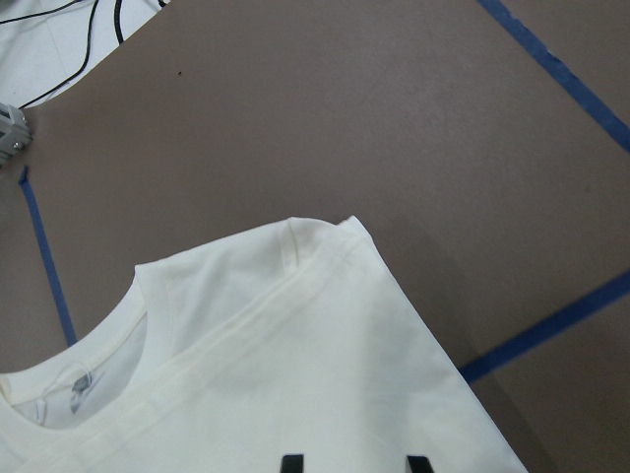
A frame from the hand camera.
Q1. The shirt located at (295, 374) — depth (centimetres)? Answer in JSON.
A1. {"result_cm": 29}

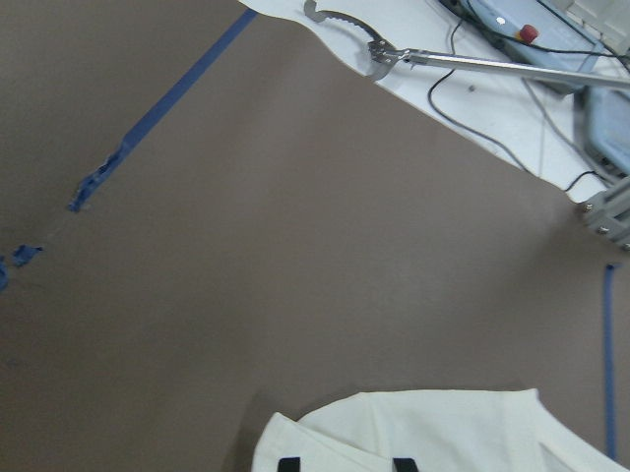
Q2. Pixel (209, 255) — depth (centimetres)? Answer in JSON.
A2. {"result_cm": 28}

